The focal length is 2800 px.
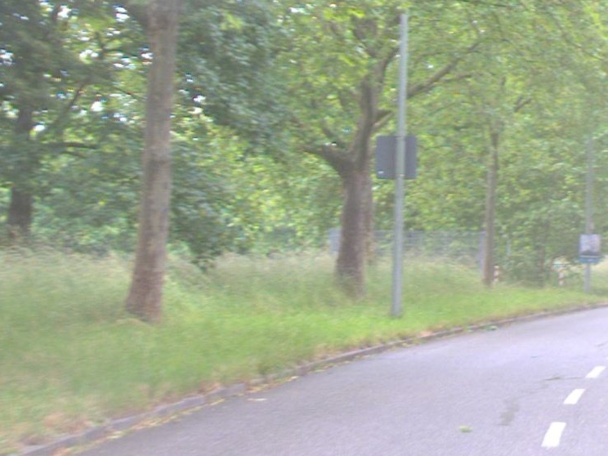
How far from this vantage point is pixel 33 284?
3427 centimetres

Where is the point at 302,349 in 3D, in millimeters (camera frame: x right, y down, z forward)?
(-14, 1405, 32542)

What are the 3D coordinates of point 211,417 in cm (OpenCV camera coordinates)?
(-76, 154, 2302)

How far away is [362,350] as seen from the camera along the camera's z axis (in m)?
36.5

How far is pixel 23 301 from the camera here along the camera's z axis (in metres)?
32.7

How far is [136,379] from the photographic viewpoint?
2323 centimetres

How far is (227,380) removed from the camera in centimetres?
2716

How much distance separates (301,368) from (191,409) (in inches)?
289

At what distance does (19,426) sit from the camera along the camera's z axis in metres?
18.8

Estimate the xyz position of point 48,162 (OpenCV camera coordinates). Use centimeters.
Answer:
(-423, -107, 4665)

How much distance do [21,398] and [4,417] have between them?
66.9 inches

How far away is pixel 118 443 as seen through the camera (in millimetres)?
19925

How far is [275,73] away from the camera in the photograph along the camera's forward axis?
51.9m

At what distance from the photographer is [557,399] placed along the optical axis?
25398mm
